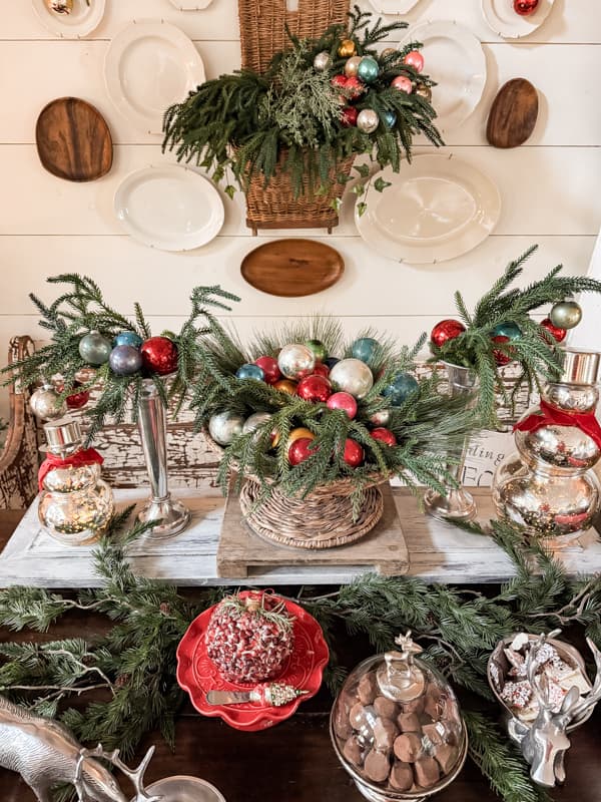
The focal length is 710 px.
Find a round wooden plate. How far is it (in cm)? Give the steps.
Location: (292, 268)
Edges: (240, 269), (344, 266)
Apparent size = √((344 - 240)² + (269 - 266)²) = 104 px
Real size ≈ 27.2 cm
Distance = focal length · real size / apparent size = 710 · 27.2 / 104 = 185.7 cm
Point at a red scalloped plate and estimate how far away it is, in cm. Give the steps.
Location: (211, 679)
Edges: (177, 681), (328, 659)
Apparent size = √((328 - 177)² + (681 - 659)²) = 153 px
Real size ≈ 22.4 cm
Distance = focal length · real size / apparent size = 710 · 22.4 / 153 = 103.9 cm
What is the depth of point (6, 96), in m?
1.703
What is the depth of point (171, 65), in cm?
165.8
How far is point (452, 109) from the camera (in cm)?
170.7
